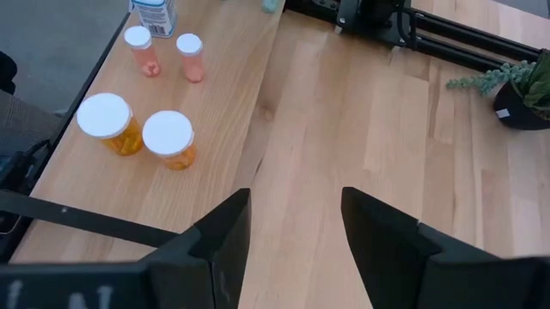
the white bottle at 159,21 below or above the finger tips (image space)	above
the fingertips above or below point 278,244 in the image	above
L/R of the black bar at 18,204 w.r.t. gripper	left
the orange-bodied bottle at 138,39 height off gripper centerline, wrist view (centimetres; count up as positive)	+6.5
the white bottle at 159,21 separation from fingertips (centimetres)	33.2
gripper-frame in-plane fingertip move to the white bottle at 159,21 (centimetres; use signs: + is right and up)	-15.6, +8.7
